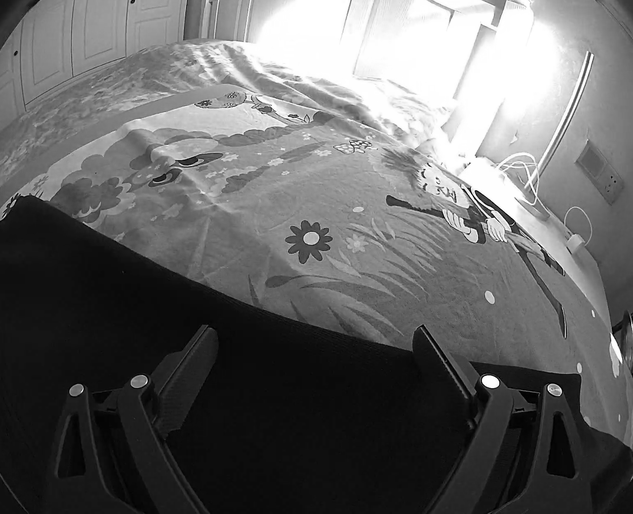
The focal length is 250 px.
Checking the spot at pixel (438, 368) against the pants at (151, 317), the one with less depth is the spot at pixel (438, 368).
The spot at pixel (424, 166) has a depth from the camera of 30.5 cm.
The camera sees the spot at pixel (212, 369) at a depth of 10.1 cm.
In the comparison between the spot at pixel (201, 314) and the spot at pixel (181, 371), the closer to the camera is the spot at pixel (181, 371).
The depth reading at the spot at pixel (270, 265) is 15.9 cm.
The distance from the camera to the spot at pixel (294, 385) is 10.2 cm.
